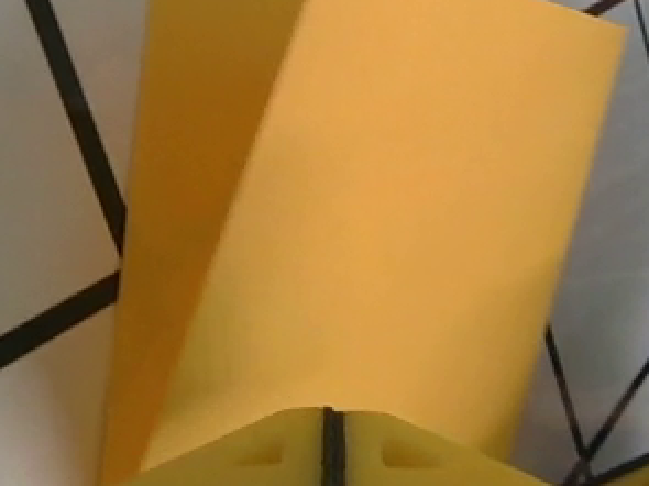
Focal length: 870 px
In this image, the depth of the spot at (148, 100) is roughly thirteen centimetres.
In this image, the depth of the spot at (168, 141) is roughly thirteen centimetres.
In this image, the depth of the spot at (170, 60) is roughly thirteen centimetres.
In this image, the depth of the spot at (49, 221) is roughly twelve centimetres.
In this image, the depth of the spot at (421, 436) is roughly nine centimetres.
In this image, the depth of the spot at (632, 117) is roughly twenty-six centimetres.
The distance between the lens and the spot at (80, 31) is twelve centimetres.
